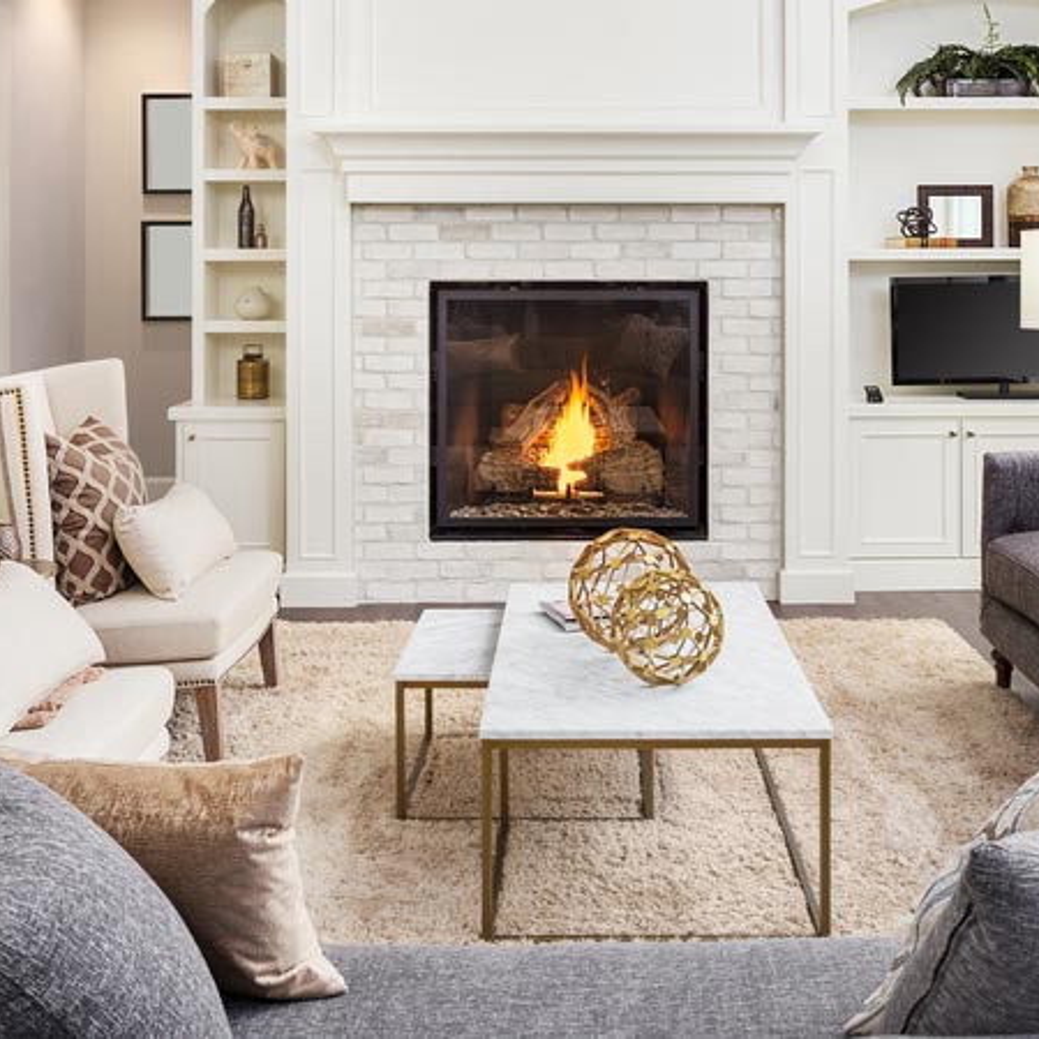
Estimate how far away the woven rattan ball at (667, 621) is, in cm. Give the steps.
Edge pixels: (666, 569), (666, 687)
Physical size ≈ 22.5 cm
Apparent size = 687 − 569 = 118 px
Focal length ≈ 1800 px
Distance from the camera = focal length × physical size ÷ apparent size = 1800 × 22.5 ÷ 118 = 343.2 cm
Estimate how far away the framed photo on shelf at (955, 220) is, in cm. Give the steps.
Edge pixels: (916, 201), (995, 201)
Physical size ≈ 31.1 cm
Apparent size = 995 − 916 = 79 px
Distance from the camera = focal length × physical size ÷ apparent size = 1800 × 31.1 ÷ 79 = 708.6 cm
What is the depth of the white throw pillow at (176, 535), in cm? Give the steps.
Edge pixels: (129, 568), (220, 508)
Physical size ≈ 26.5 cm
Apparent size = √((220 − 129)² + (568 − 508)²) = 109 px
Distance from the camera = focal length × physical size ÷ apparent size = 1800 × 26.5 ÷ 109 = 437.6 cm
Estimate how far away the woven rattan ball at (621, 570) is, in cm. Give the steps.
Edge pixels: (669, 539), (579, 629)
Physical size ≈ 26.4 cm
Apparent size = √((669 − 579)² + (629 − 539)²) = 127 px
Distance from the camera = focal length × physical size ÷ apparent size = 1800 × 26.4 ÷ 127 = 374.2 cm
